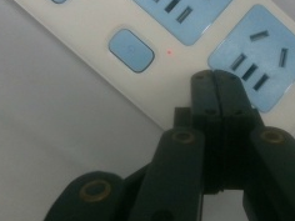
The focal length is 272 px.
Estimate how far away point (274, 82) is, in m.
0.112
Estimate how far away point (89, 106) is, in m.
0.136
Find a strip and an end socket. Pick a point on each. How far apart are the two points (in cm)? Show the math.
Strip: pixel (111, 0), depth ≈ 10.8 cm
End socket: pixel (261, 56), depth ≈ 11.2 cm
Offset across the image ≈ 6.5 cm
Depth offset = 11.2 - 10.8 = 0.4 cm
Distance = sqrt(offset across the image^2 + depth offset^2) = sqrt(6.5^2 + 0.4^2) = 6.5 cm
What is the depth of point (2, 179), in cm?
13.2
